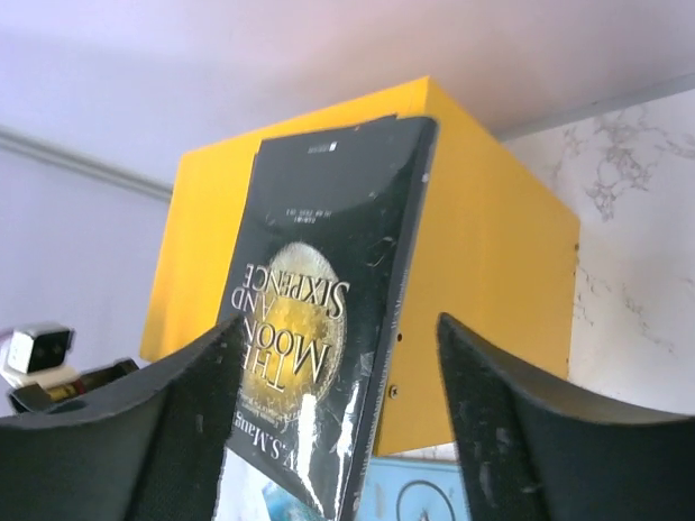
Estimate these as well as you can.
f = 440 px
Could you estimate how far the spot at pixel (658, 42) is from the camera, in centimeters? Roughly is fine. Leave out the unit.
45

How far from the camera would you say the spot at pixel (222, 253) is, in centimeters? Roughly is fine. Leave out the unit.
41

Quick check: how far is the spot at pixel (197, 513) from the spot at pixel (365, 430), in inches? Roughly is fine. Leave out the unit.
5

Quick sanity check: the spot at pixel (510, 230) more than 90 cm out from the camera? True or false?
False.

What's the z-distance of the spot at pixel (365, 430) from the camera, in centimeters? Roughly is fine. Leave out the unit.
22

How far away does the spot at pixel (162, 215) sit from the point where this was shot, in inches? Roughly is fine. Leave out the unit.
37

